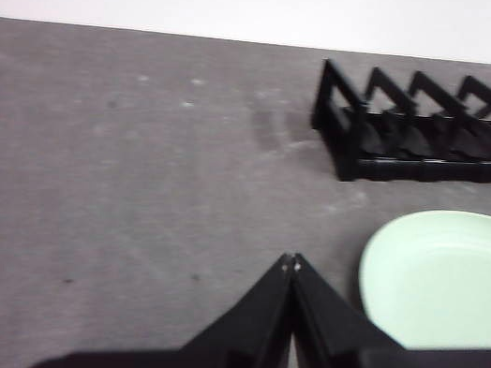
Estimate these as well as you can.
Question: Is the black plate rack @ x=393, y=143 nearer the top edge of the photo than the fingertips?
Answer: Yep

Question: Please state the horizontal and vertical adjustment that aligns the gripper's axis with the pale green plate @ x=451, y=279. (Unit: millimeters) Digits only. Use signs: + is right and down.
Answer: 115, 103

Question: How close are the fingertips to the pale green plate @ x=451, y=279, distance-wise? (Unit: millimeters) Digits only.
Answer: 221

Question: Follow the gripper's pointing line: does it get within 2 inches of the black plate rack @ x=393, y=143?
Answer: Nope

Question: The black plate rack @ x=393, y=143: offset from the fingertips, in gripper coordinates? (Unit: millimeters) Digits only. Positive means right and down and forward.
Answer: 95, 35, 282

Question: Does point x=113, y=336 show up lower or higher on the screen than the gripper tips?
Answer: Lower

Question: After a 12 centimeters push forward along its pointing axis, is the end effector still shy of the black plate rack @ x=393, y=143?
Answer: Yep

